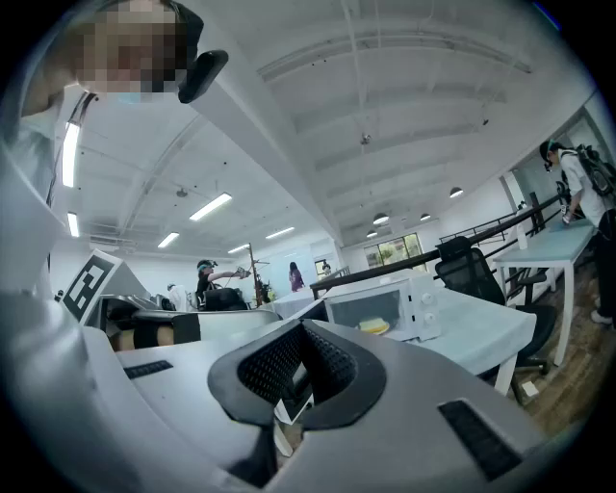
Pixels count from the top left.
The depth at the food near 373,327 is 1.7 feet.
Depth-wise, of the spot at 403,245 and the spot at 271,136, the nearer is the spot at 271,136.
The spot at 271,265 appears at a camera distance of 18.7 feet.
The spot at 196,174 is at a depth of 8.1 feet.
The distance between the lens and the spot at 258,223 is 17.2 feet.
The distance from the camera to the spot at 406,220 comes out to 17.9 feet.
